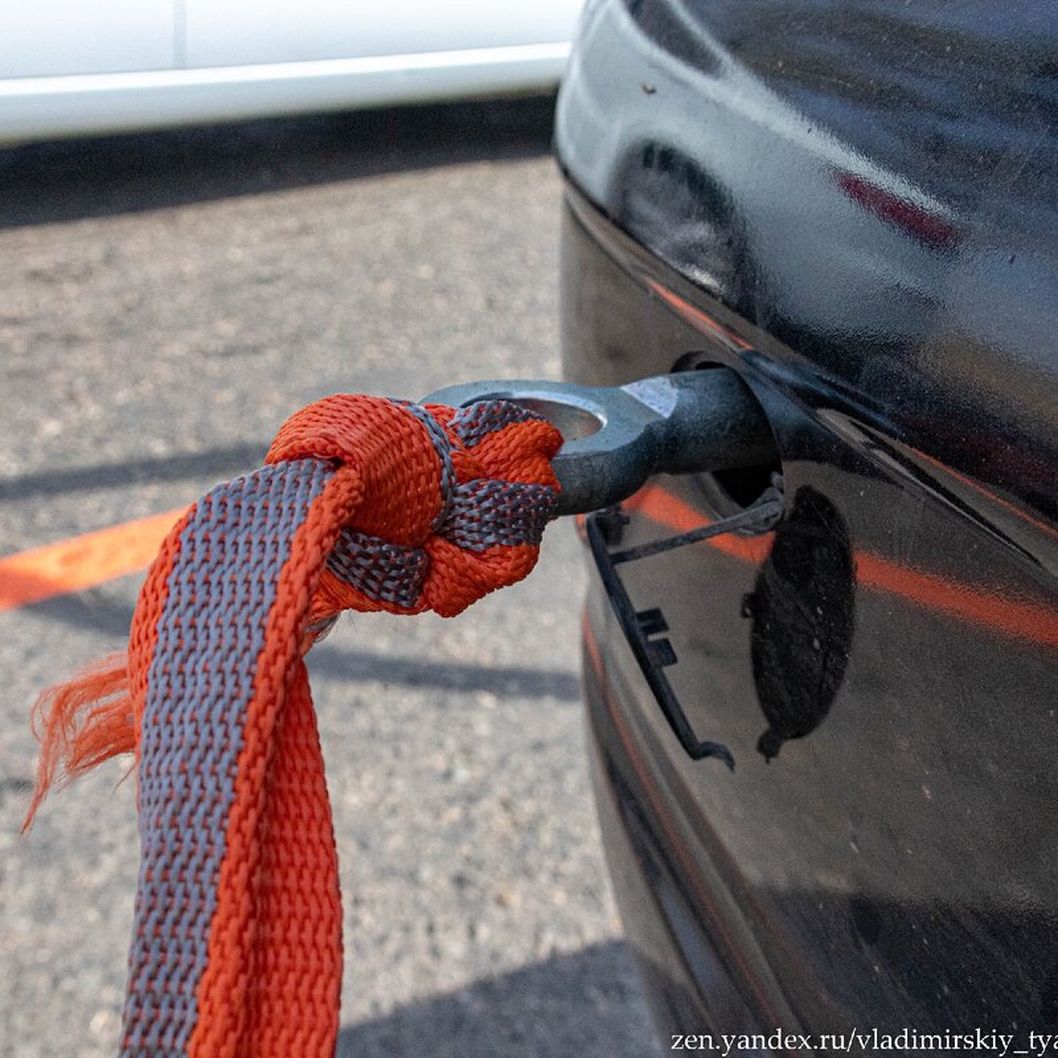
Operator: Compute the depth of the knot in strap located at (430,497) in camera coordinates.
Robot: Depth: 664 mm.
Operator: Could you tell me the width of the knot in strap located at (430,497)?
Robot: Looks like 90 mm.
